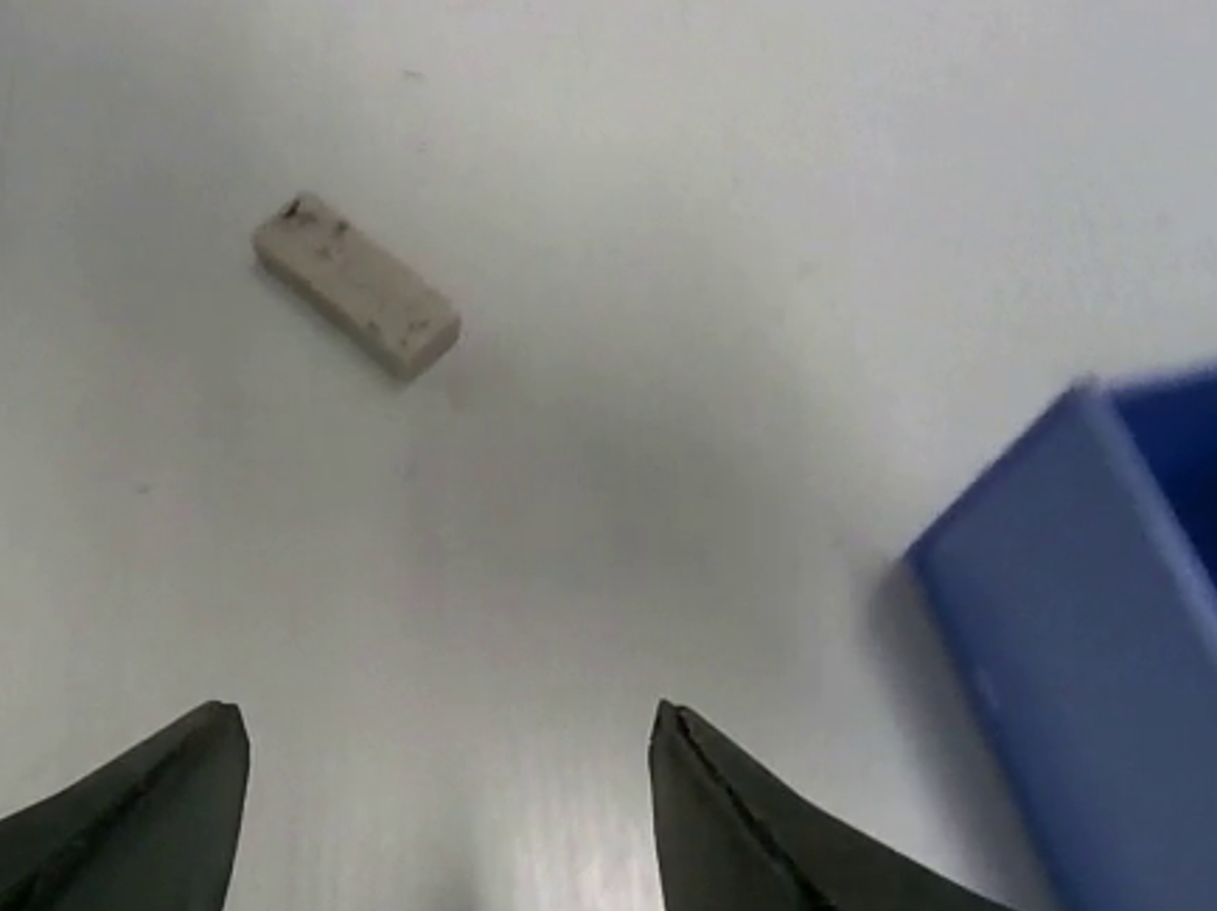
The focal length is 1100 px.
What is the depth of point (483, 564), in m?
0.257
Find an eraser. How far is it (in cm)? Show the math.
Location: (307, 245)
Endpoints: (275, 217), (442, 354)
Size in the image = √((442 - 275)² + (354 - 217)²) = 216 px
Real size ≈ 5.5 cm
Depth = focal length × real size / size in the image = 1100 × 5.5 / 216 = 28.0 cm
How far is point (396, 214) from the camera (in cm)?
29.1
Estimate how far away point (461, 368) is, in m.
0.275
